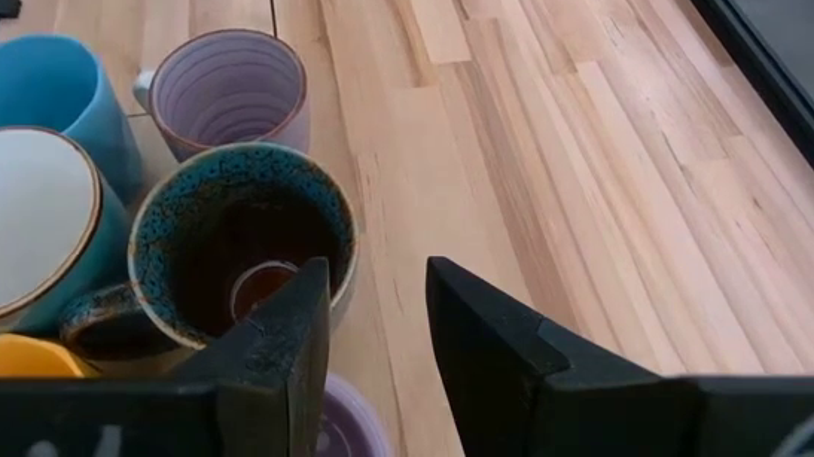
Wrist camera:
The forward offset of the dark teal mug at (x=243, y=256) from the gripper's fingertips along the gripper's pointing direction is 17.4 centimetres.
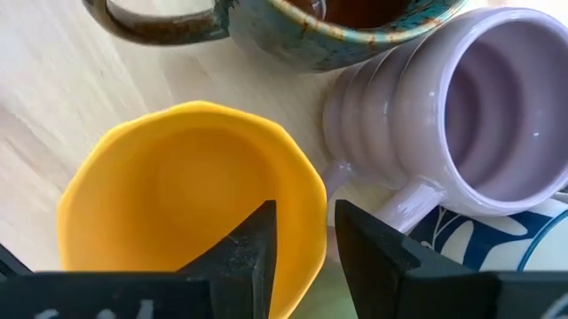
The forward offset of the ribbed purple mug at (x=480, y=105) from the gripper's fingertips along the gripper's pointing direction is 5.9 centimetres.
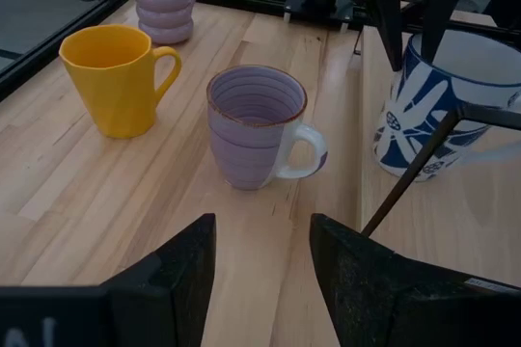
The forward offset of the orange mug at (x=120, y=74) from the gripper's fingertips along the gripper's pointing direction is 21.3 centimetres.
